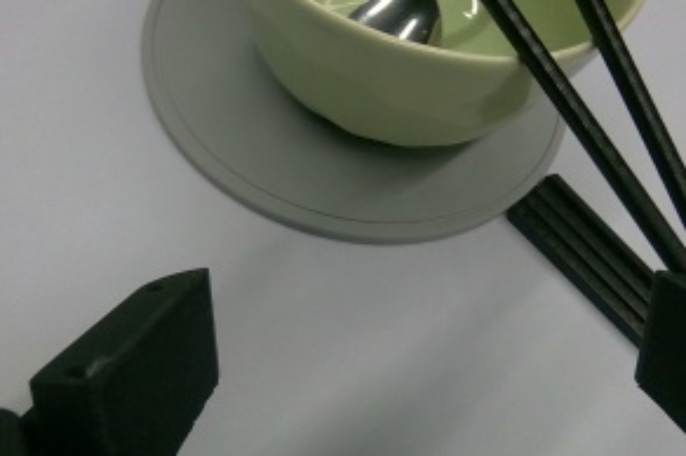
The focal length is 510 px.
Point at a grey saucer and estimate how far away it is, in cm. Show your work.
Position in the image: (353, 189)
Endpoints: (143, 58), (516, 200)
Apparent size = √((516 − 143)² + (200 − 58)²) = 399 px
Real size ≈ 13.6 cm
Distance = focal length × real size / apparent size = 510 × 13.6 / 399 = 17.4 cm
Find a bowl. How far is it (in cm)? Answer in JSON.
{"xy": [414, 95], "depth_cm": 12.2}
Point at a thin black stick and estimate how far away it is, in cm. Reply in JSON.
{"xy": [567, 95], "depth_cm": 11.3}
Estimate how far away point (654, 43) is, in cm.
23.4
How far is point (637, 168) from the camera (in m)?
0.20
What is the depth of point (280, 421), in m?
0.14
